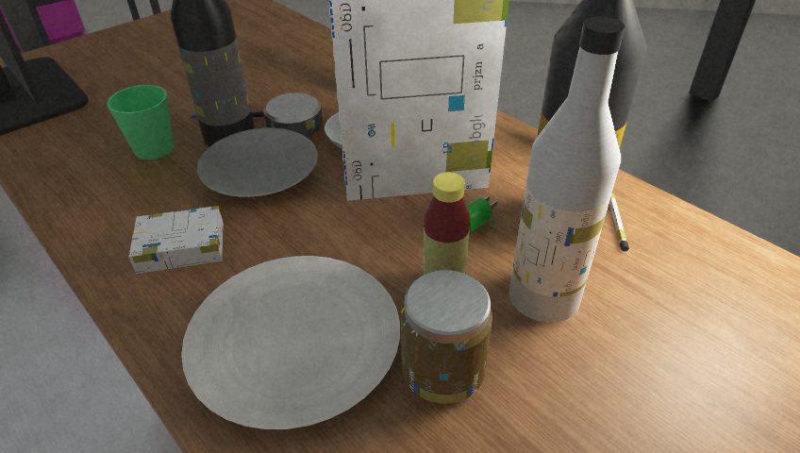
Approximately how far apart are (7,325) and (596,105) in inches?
61.29

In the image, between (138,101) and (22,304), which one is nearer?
(138,101)

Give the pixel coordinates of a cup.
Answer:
[145,124]

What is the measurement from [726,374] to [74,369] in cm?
135.6

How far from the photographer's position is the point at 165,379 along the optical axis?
0.57m

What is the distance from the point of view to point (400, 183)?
2.504 ft

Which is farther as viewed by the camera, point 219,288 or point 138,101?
point 138,101

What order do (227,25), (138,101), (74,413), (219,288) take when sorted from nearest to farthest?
(219,288), (227,25), (138,101), (74,413)

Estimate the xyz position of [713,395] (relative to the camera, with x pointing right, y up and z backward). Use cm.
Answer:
(29.0, -15.6, -55.1)

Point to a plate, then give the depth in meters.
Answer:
(291, 343), 0.597 meters

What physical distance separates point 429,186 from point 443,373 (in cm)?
31.7

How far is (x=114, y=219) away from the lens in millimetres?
749

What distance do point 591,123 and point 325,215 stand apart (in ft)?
1.22

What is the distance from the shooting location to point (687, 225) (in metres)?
0.73

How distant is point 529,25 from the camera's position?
2806 millimetres

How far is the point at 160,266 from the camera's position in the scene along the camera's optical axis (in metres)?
0.68

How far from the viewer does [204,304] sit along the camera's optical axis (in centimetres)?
61.9

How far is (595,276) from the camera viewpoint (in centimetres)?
66.6

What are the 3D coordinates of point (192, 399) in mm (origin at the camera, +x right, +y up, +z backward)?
(-192, -161, -554)
